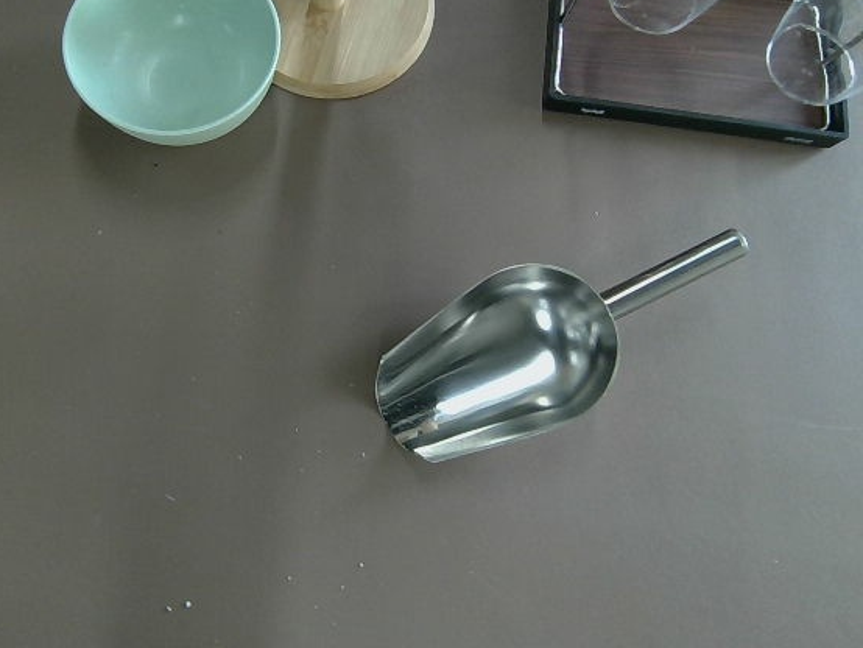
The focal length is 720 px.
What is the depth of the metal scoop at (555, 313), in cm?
42.9
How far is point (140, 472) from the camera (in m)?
0.44
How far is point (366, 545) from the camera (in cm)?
43.2
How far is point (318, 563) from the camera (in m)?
0.43
